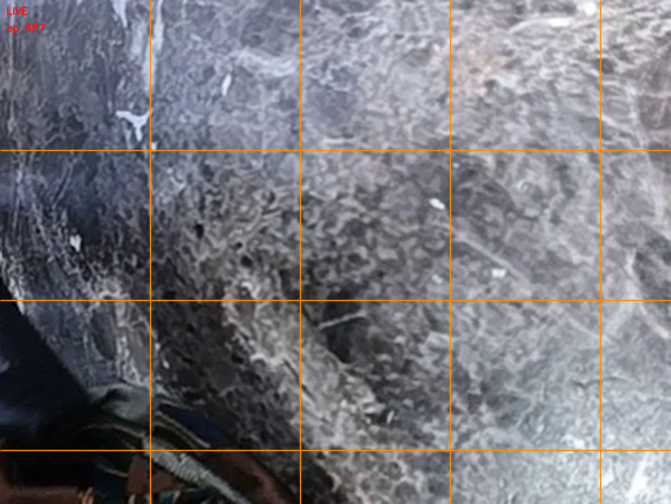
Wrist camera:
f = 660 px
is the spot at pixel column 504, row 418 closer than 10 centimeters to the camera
Yes
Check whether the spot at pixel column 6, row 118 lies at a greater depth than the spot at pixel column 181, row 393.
Yes
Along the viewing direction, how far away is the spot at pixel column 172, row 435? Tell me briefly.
Maybe 10.5 centimeters.
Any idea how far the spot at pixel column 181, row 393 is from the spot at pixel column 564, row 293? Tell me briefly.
Best guess: 8.3 centimeters.
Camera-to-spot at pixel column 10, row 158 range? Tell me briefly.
Somewhere near 21.8 centimeters.
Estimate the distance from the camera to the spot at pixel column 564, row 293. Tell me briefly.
6.6 centimeters.
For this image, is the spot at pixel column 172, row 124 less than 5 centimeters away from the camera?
No
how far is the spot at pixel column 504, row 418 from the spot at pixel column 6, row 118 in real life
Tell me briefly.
22.1 centimeters
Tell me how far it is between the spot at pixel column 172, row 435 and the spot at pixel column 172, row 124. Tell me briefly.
Estimated: 6.0 centimeters.
